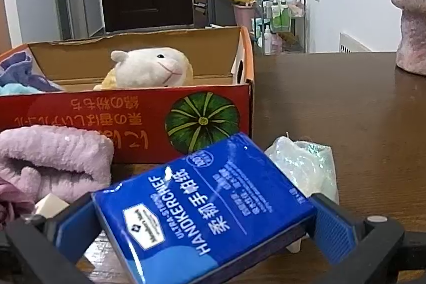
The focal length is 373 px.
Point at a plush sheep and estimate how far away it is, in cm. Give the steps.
Pixel: (150, 65)
Endpoints: (110, 69), (192, 66)
Size in pixels = √((192 - 110)² + (69 - 66)²) = 82 px
Actual size ≈ 7.5 cm
Depth = focal length × actual size / size in pixels = 373 × 7.5 / 82 = 34.1 cm
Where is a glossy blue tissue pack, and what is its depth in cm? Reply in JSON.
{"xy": [204, 212], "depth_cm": 12.1}
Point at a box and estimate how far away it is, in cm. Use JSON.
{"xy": [94, 122], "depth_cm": 29.8}
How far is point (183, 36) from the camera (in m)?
0.489
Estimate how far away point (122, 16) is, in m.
4.629
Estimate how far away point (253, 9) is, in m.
2.309
